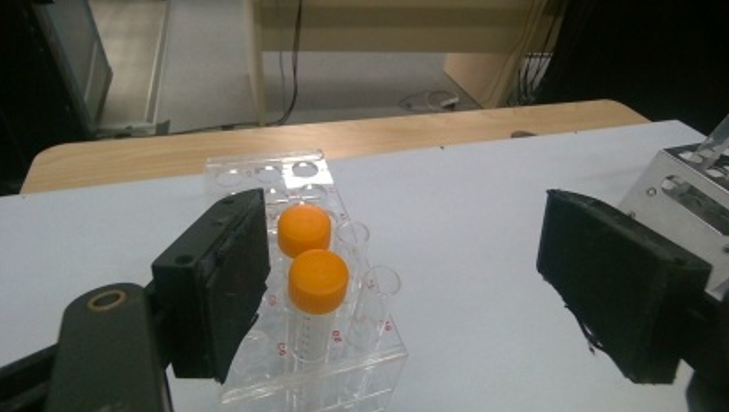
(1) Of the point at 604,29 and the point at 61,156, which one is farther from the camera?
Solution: point at 604,29
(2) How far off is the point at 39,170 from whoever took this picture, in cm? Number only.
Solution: 35.1
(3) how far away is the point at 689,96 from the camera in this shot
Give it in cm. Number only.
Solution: 103.0
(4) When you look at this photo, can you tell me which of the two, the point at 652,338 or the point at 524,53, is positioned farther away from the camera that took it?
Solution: point at 524,53
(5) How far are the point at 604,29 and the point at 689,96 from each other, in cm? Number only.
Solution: 36.7
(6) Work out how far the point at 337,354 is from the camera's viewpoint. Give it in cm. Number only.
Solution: 16.3
